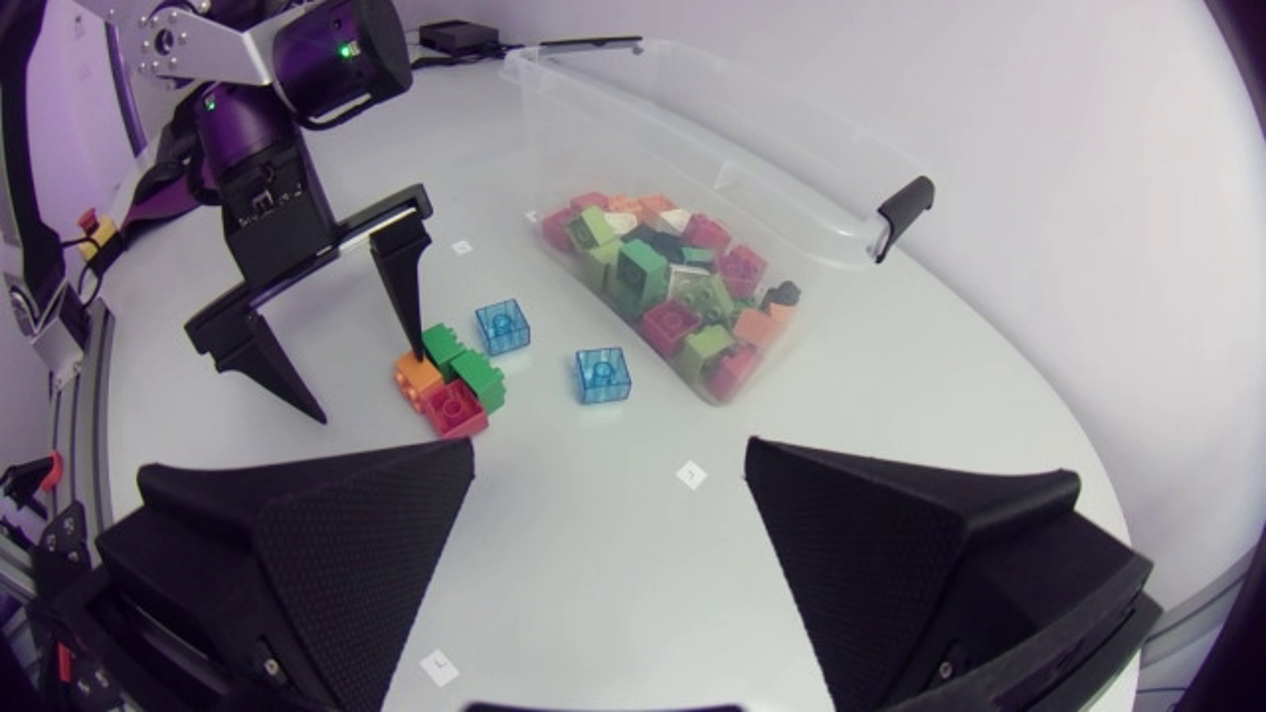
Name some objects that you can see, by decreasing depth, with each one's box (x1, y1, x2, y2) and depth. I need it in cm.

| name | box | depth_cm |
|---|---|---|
| red toy brick | [542, 208, 576, 251] | 36.3 |
| lime green toy brick | [582, 241, 621, 295] | 33.9 |
| lime green toy brick | [566, 206, 615, 251] | 32.4 |
| blue translucent toy brick | [477, 299, 530, 356] | 31.3 |
| red toy brick | [639, 299, 700, 358] | 31.0 |
| lime green toy brick | [607, 239, 669, 320] | 30.7 |
| blue translucent toy brick | [576, 348, 631, 403] | 29.6 |
| lime green toy brick | [675, 324, 734, 384] | 29.0 |
| lime green toy brick | [421, 322, 467, 382] | 28.1 |
| red toy brick | [706, 346, 760, 401] | 27.6 |
| red toy brick | [423, 380, 489, 439] | 27.0 |
| lime green toy brick | [451, 350, 504, 415] | 26.9 |
| orange toy brick | [394, 352, 443, 413] | 26.2 |
| lime green toy brick | [677, 275, 736, 324] | 26.0 |
| orange toy brick | [637, 194, 677, 225] | 25.7 |
| orange toy brick | [732, 309, 783, 348] | 24.1 |
| red toy brick | [682, 214, 730, 255] | 23.3 |
| red toy brick | [718, 245, 766, 299] | 22.6 |
| clear plastic container | [502, 40, 932, 403] | 21.6 |

